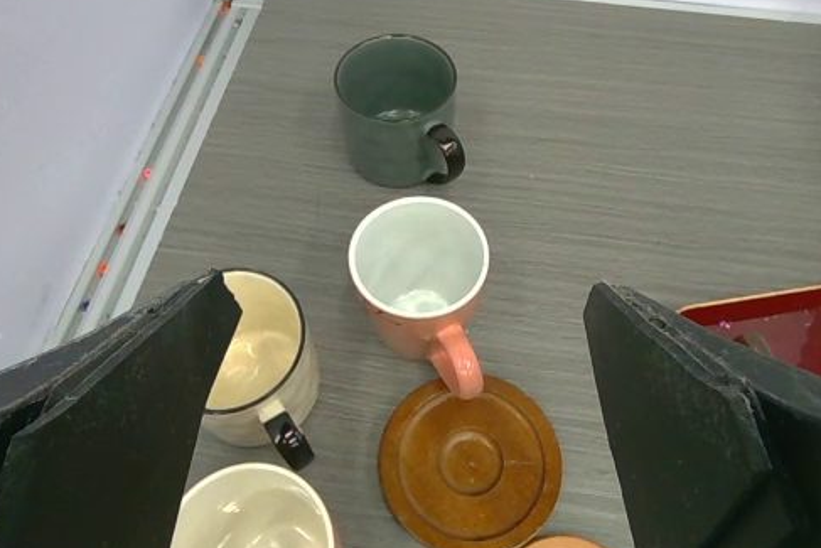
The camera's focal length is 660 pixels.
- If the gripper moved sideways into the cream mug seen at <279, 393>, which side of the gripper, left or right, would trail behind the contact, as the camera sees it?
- right
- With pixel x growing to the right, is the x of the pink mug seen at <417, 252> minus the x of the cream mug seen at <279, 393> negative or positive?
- positive
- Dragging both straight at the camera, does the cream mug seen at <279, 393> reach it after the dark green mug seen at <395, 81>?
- no
